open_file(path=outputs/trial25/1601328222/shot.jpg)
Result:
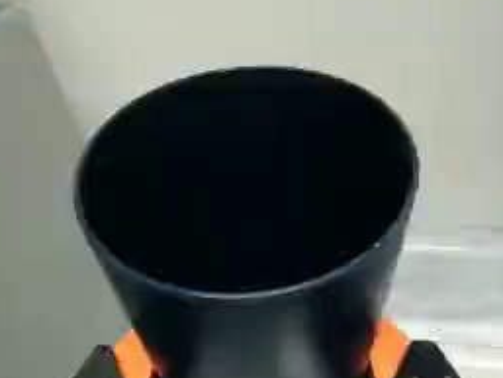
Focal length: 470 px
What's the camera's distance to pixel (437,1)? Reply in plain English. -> About 32 cm from the camera.
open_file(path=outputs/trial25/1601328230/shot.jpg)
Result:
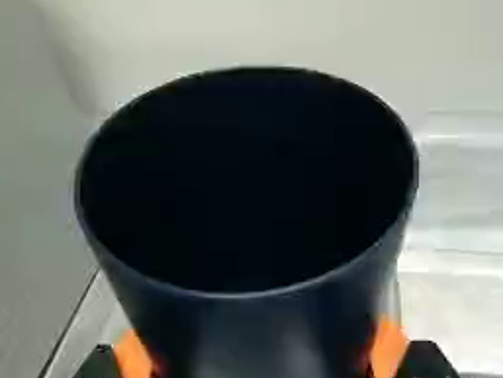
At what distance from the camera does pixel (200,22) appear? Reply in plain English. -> Somewhere near 36 cm.
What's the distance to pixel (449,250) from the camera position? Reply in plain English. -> Looks like 38 cm.
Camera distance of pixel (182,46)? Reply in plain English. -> Depth: 38 cm.
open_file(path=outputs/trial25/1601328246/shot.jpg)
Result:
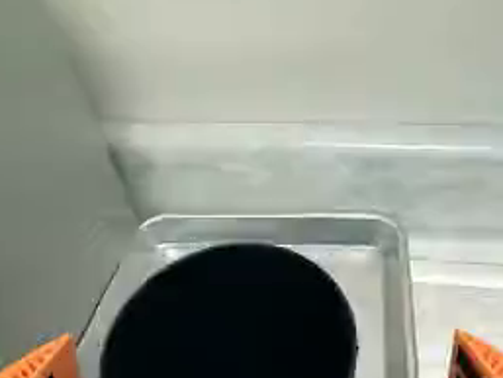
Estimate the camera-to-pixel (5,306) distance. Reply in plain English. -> It's roughly 27 cm from the lens.
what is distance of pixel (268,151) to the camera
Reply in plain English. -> Somewhere near 39 cm.
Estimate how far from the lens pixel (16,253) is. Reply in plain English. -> Looks like 28 cm.
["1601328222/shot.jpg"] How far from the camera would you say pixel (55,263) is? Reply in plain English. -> It's 33 cm away.
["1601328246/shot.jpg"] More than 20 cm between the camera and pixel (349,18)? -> Yes.
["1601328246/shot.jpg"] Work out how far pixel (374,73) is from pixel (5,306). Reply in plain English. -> Roughly 29 cm.
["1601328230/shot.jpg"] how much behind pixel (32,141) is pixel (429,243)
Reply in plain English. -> 8 cm more distance.
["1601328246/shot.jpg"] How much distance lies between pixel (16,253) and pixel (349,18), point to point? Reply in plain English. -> Approximately 26 cm.
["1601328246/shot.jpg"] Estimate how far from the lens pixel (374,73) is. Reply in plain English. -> 35 cm or so.
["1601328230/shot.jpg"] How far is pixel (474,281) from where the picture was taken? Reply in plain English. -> Pixel (474,281) sits about 36 cm away.
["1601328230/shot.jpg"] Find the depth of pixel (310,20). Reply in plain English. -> Around 34 cm.
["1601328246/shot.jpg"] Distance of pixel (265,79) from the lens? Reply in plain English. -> 38 cm.
